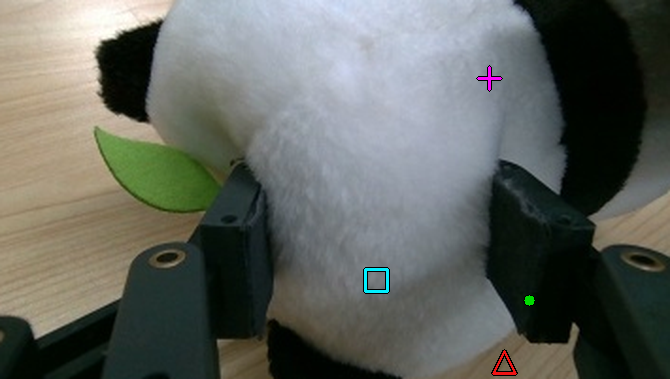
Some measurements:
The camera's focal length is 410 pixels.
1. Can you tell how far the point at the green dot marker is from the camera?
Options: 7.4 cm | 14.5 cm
7.4 cm
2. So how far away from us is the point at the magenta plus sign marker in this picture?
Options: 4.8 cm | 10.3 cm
10.3 cm
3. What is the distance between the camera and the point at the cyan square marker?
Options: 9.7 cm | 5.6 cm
9.7 cm
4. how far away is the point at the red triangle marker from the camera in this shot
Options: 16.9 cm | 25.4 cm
16.9 cm
